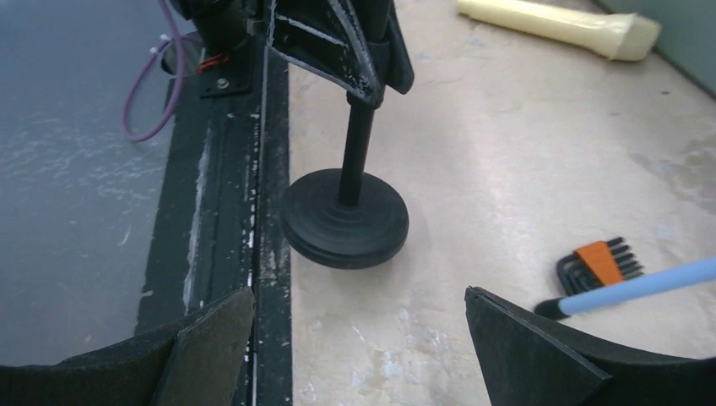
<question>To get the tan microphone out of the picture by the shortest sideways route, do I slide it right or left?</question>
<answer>right</answer>
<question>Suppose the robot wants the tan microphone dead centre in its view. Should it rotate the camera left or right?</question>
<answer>right</answer>
